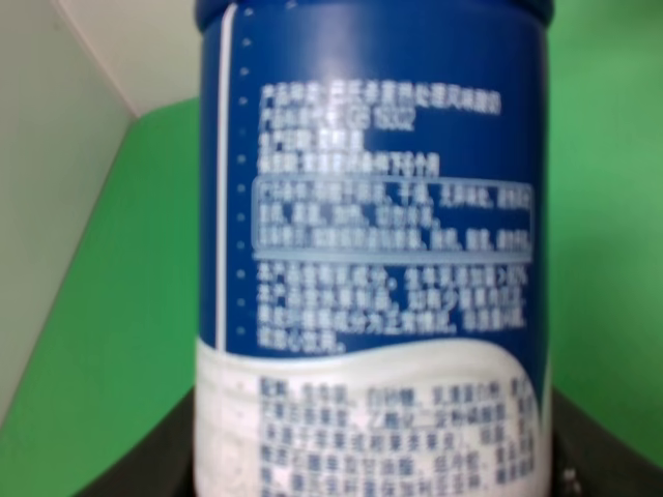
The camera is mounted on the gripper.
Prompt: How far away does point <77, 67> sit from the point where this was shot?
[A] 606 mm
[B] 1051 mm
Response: [A]

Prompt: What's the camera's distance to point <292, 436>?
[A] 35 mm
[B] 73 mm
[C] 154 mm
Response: [B]

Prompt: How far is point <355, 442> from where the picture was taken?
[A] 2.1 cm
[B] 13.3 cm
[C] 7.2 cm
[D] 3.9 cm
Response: [C]

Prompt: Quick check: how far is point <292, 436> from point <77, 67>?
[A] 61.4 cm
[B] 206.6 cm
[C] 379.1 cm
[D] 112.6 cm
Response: [A]

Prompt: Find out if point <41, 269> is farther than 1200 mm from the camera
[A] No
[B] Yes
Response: [A]

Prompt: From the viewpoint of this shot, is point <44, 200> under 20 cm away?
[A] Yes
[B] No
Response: [B]

